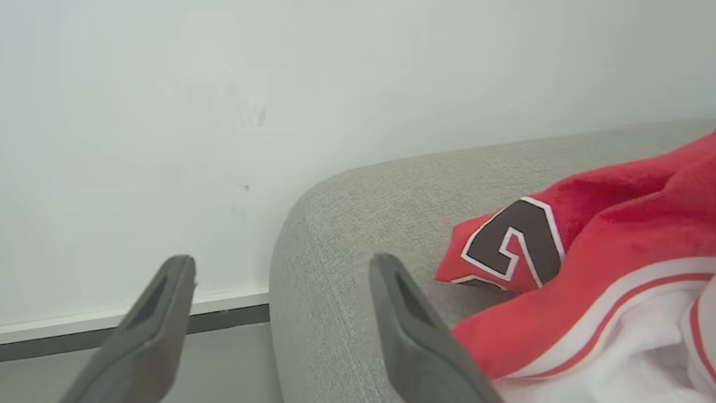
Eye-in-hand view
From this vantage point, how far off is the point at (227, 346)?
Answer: Roughly 63.7 cm.
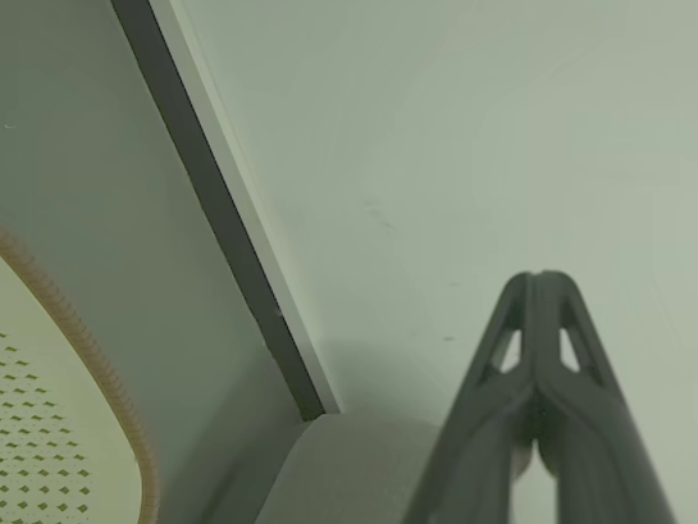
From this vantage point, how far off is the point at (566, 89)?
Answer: Roughly 55.9 cm.
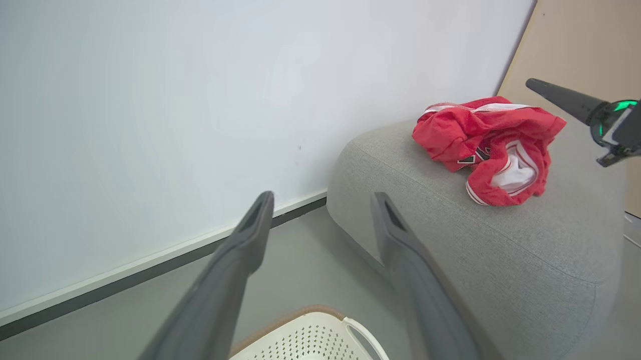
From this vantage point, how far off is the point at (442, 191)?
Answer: Roughly 43.0 cm.
